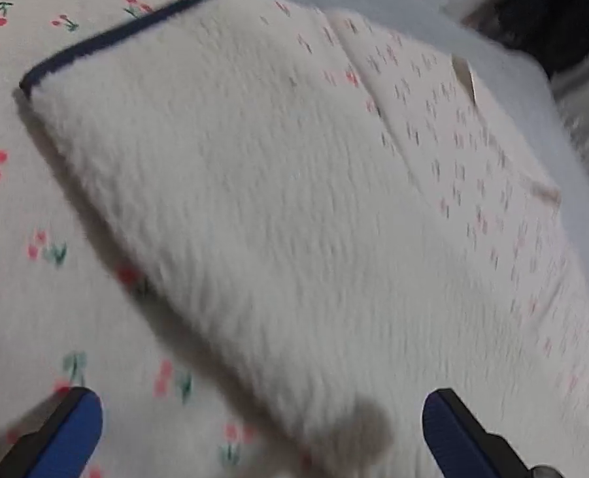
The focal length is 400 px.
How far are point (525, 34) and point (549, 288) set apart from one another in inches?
72.21

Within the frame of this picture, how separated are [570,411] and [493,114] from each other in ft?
1.116

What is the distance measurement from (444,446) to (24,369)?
11.8 centimetres

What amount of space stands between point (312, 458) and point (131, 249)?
3.56 inches

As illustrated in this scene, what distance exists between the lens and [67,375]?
91 mm

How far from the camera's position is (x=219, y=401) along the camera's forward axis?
0.113 meters

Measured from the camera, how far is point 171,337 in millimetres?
114

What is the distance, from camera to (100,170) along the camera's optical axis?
11.6cm

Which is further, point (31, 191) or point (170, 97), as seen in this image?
point (170, 97)

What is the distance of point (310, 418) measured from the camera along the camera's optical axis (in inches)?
4.76

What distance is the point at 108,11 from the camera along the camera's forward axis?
16.2 cm

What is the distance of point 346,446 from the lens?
0.124m

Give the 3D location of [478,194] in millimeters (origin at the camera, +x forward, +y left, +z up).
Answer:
(301, -149, 39)

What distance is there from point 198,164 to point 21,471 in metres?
0.115

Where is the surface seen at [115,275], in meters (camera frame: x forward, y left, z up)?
(0.112, 0.054, -0.010)

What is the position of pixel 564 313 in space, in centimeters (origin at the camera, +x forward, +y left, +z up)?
(34.6, -28.6, -6.9)

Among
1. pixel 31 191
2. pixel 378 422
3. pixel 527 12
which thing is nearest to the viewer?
pixel 31 191

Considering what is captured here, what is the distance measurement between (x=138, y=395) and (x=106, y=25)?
16.4cm

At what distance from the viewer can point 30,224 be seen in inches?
4.02

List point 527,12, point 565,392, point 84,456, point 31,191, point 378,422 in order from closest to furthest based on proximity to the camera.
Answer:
point 84,456
point 31,191
point 378,422
point 565,392
point 527,12

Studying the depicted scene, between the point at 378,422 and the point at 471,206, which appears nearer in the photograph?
the point at 378,422

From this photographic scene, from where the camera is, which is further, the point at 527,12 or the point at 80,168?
the point at 527,12

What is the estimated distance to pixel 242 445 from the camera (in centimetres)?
11.0
